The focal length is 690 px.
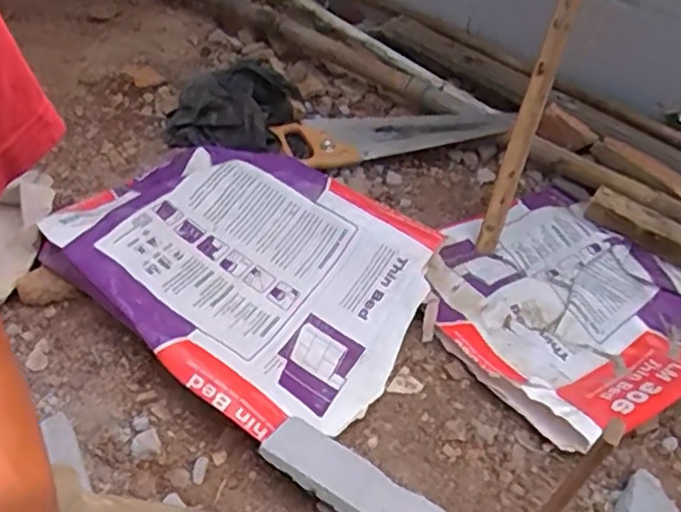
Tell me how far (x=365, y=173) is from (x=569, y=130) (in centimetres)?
38.6

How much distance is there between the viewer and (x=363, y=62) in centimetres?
138.8

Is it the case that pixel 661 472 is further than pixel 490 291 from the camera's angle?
No

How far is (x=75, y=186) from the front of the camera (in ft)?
3.69

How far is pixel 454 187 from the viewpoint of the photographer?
121.7 centimetres

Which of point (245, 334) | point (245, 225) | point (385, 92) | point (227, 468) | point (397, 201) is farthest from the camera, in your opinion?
point (385, 92)

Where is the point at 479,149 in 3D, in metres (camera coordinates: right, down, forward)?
(0.258, -0.198, 1.272)

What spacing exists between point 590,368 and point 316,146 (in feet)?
1.91

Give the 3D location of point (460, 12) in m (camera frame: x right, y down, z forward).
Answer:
(0.250, -0.508, 1.430)

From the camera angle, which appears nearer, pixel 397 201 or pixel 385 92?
pixel 397 201

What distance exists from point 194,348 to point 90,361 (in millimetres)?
162

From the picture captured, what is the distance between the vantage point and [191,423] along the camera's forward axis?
0.87 m

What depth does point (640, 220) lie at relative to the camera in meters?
1.09

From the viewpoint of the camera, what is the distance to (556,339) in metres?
1.00

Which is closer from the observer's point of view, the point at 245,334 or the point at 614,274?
the point at 245,334

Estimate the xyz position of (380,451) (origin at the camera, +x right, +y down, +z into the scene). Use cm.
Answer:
(5.1, 24.8, 86.9)

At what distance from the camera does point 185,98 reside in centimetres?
121.3

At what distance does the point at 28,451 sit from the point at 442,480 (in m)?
0.60

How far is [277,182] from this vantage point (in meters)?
1.06

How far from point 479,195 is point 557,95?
10.65 inches

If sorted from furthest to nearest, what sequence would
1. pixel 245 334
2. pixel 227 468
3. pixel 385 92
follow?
pixel 385 92 → pixel 245 334 → pixel 227 468

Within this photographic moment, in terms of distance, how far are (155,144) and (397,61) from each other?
52.0 centimetres

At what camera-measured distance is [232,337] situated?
0.91 m
